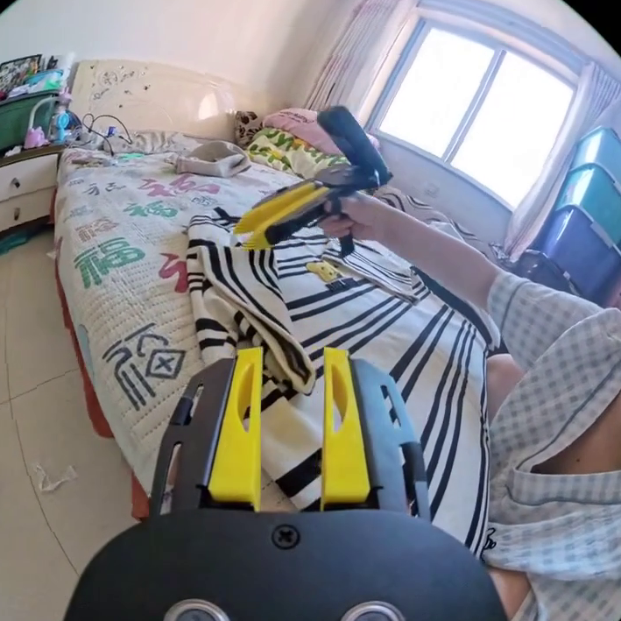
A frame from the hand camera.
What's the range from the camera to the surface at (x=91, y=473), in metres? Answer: 0.349m.
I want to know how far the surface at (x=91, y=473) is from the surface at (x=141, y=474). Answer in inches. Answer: 20.0in.
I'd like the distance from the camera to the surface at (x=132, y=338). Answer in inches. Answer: 7.3in.
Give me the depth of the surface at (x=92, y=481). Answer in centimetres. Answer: 33.7cm.
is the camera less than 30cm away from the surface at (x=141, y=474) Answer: Yes.
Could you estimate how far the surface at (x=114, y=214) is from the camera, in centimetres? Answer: 36.5cm.
